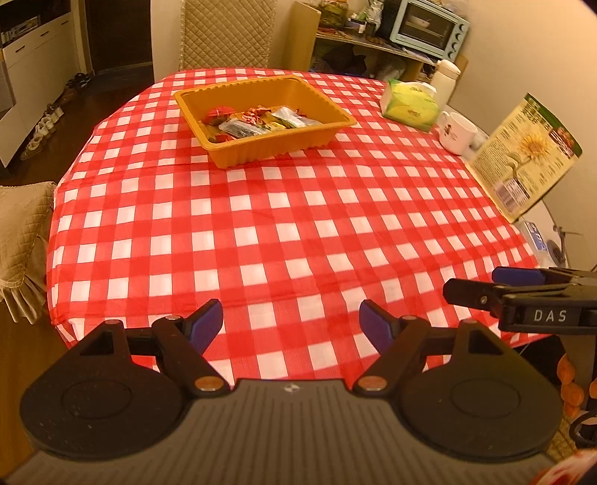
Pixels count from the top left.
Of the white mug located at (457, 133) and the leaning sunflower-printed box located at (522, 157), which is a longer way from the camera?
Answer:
Probably the white mug.
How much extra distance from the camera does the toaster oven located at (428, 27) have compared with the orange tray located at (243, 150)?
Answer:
The toaster oven located at (428, 27) sits 24.2 inches further back.
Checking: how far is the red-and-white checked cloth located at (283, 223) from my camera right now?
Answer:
Around 14.6 inches.
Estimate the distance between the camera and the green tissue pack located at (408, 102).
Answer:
The camera is 22.4 inches from the green tissue pack located at (408, 102).
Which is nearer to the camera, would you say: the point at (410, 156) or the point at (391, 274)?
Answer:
The closer one is the point at (391, 274).
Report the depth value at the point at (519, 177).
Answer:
That's 17.5 inches.
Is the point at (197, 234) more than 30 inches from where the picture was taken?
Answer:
No
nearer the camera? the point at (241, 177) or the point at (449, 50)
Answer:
That's the point at (241, 177).
